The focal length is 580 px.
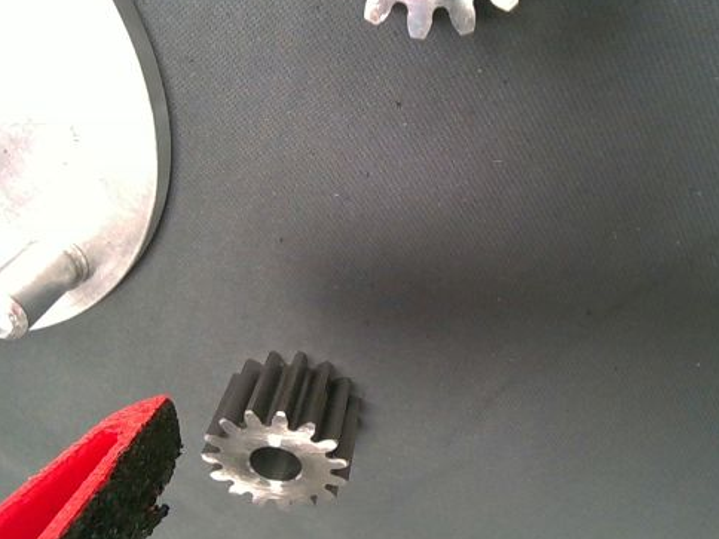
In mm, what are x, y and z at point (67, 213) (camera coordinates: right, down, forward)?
(-71, -14, 145)

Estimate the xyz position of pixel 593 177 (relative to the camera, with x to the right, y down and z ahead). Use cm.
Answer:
(5.5, -2.2, 13.1)

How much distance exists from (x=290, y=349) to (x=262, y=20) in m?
0.091

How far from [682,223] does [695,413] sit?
67mm

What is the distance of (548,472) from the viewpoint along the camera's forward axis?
0.185 meters

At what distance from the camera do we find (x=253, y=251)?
0.155m

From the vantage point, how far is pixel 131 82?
0.411ft

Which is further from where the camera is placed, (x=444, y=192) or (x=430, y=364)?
(x=430, y=364)

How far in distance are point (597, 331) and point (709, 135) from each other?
58 mm

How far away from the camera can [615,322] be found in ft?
0.496

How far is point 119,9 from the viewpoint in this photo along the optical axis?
0.118 m

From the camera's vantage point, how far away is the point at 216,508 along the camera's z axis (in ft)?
0.710

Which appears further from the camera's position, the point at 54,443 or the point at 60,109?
the point at 54,443

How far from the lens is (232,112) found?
13.5 cm

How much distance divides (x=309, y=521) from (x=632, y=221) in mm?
157

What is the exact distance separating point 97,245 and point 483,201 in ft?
0.320

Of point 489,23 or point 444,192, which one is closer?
point 489,23

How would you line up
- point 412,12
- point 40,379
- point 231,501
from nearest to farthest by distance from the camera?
1. point 412,12
2. point 40,379
3. point 231,501

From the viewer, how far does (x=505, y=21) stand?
0.116m

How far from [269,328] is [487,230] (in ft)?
0.226

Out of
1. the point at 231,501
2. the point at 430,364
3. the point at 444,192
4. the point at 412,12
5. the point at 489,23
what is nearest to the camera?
the point at 412,12

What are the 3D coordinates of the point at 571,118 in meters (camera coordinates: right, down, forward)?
(0.047, -0.034, 0.125)

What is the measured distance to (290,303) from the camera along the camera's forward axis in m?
0.162
